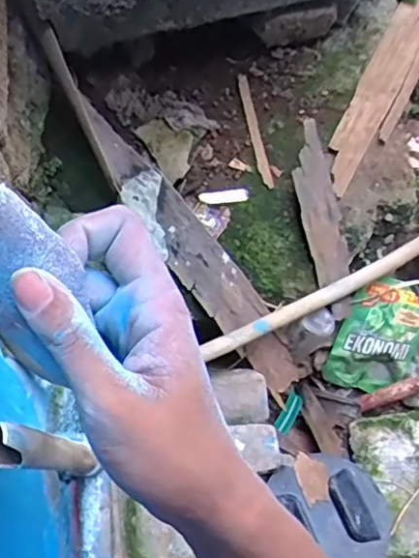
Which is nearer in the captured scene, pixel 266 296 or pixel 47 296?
pixel 47 296

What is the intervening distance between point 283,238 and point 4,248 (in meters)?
0.516

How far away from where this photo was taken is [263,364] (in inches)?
27.41

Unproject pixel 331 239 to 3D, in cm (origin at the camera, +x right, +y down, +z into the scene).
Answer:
(13.7, -4.3, 69.2)

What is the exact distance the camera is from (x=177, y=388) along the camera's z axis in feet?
0.726

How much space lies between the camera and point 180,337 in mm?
230

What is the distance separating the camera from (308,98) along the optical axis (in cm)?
74.6

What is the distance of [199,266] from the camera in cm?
68.4

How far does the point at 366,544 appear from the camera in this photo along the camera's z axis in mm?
620

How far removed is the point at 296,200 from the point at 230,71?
19.0 centimetres

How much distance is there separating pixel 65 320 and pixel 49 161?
1.664 feet

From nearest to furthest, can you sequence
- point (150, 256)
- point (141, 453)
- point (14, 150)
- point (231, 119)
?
point (141, 453) < point (150, 256) < point (14, 150) < point (231, 119)

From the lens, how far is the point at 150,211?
0.680 m

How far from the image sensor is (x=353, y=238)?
0.699 meters

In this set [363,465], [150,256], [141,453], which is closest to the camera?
[141,453]

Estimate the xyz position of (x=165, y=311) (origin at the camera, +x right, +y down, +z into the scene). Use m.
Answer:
(-0.017, 0.013, 0.232)

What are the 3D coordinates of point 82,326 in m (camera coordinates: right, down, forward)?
(-0.048, 0.018, 0.219)

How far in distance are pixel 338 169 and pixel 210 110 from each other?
0.170 metres

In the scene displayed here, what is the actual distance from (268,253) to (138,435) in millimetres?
505

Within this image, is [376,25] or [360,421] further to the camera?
[376,25]

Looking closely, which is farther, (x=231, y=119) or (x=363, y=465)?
(x=231, y=119)

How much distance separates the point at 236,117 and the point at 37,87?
0.237 m

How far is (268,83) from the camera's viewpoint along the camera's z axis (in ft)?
2.459
